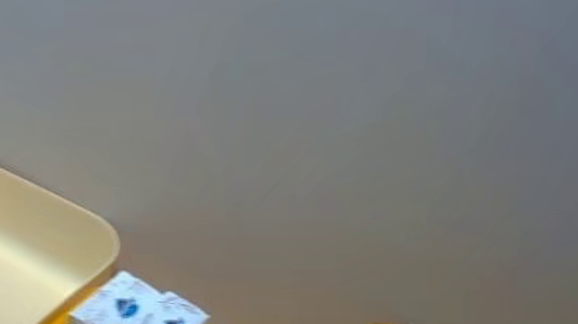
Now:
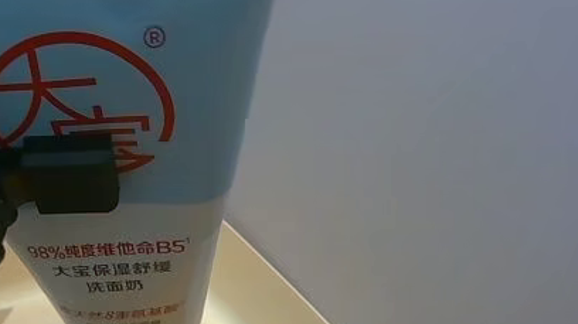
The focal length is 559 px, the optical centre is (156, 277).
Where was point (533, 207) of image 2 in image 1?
[170, 51]
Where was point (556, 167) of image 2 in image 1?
[171, 14]
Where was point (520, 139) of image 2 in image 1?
[143, 1]
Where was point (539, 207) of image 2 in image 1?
[173, 49]
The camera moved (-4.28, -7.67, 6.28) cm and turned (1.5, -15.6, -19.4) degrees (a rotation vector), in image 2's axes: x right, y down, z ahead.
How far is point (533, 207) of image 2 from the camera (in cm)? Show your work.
In image 1: (170, 51)
Lens distortion: small
Corrected for the turn = (170, 51) rotated by (-1.5, 15.6, 19.4) degrees = (401, 99)
Disparity in x = 401 − 533 = -132 px
Pixels from centre = 401 − 156 = 245 px
Depth = (focal length × move right − pixels from centre × move ahead) ÷ disparity = (559 × (-4.28) − 245 × 6.28) ÷ (-132) = (-2392.52 − 1538.6) ÷ (-132) = -3931.12 ÷ (-132) = 29.8 cm
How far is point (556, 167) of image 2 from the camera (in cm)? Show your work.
In image 1: (171, 14)
Lens distortion: small
Corrected for the turn = (171, 14) rotated by (-1.5, 15.6, 19.4) degrees = (416, 62)
Disparity in x = 416 − 556 = -140 px
Pixels from centre = 416 − 156 = 260 px
Depth = (focal length × move right − pixels from centre × move ahead) ÷ disparity = (559 × (-4.28) − 260 × 6.28) ÷ (-140) = (-2392.52 − 1632.8) ÷ (-140) = -4025.32 ÷ (-140) = 28.8 cm
